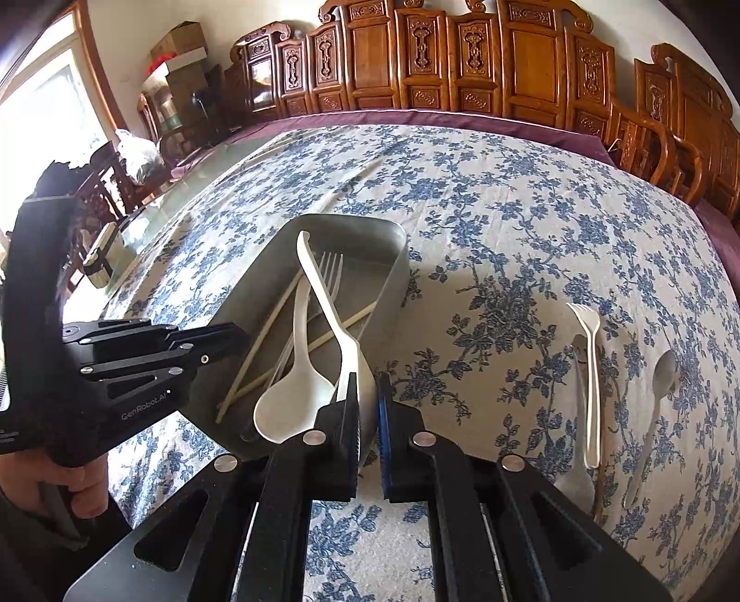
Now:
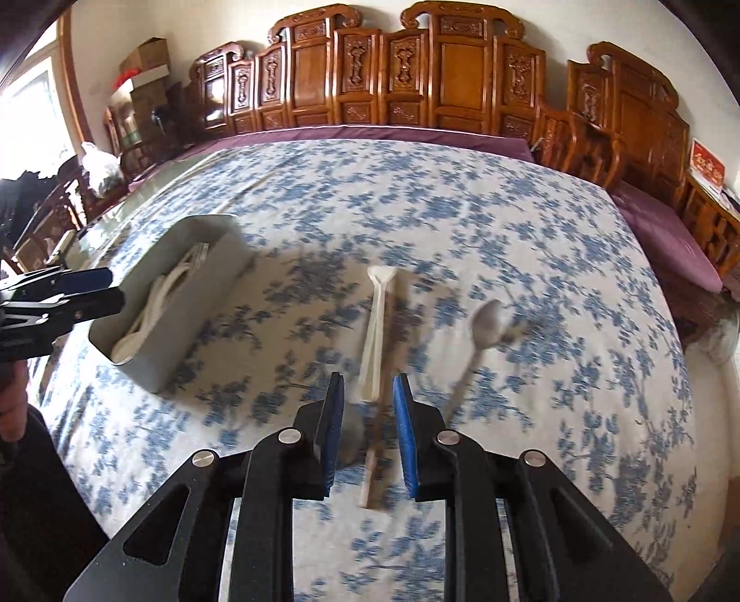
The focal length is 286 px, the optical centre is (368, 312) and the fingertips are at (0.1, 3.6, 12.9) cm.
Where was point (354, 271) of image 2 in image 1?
[544, 307]
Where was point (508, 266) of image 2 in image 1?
[660, 307]
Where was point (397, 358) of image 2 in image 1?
[607, 416]
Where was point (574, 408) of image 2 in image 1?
[704, 446]
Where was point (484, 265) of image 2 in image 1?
[645, 305]
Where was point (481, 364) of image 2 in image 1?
[660, 414]
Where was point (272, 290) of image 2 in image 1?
[459, 329]
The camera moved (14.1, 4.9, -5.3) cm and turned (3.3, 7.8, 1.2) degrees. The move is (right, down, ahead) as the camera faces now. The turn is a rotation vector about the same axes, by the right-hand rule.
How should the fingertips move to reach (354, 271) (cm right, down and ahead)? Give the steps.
In image 1: (544, 307)
Lens distortion: too large to triangulate
Depth by eye ≈ 28.9 cm
Right of the camera = (x − centre x) × depth ÷ focal length = (354 − 368) × 28.9 ÷ 286 = -1.4 cm
Down from the camera = (y − centre y) × depth ÷ focal length = (271 − 312) × 28.9 ÷ 286 = -4.1 cm
Offset = (right, down, depth) − fingertips = (-1.4, -4.1, 28.9) − (0.1, 3.6, 12.9) = (-1.5, -7.7, 16.0) cm
Would closing now pinch that exact spot? no
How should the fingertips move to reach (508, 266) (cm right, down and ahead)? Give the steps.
In image 1: (660, 307)
Lens distortion: too large to triangulate
Depth by eye ≈ 28.0 cm
Right of the camera ≈ 15.1 cm
Down from the camera ≈ -4.9 cm
Offset = (right, down, depth) − fingertips = (15.1, -4.9, 28.0) − (0.1, 3.6, 12.9) = (15.0, -8.5, 15.1) cm
Would closing now pinch that exact spot? no
